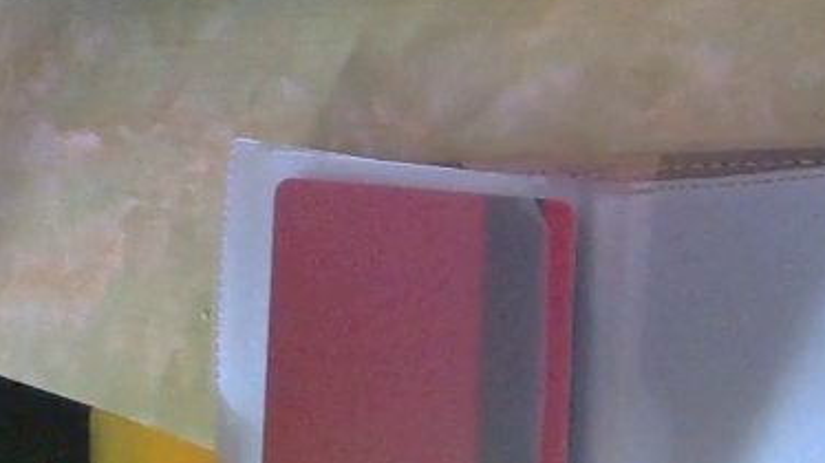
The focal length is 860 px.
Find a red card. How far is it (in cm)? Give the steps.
Pixel: (378, 435)
Endpoints: (263, 433), (568, 446)
Size in the image = √((568 − 263)² + (446 − 433)²) = 305 px
Real size ≈ 5.3 cm
Distance from the camera = focal length × real size / size in the image = 860 × 5.3 / 305 = 14.9 cm
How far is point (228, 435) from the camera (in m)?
0.134
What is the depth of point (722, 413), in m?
0.141
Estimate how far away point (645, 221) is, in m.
0.152
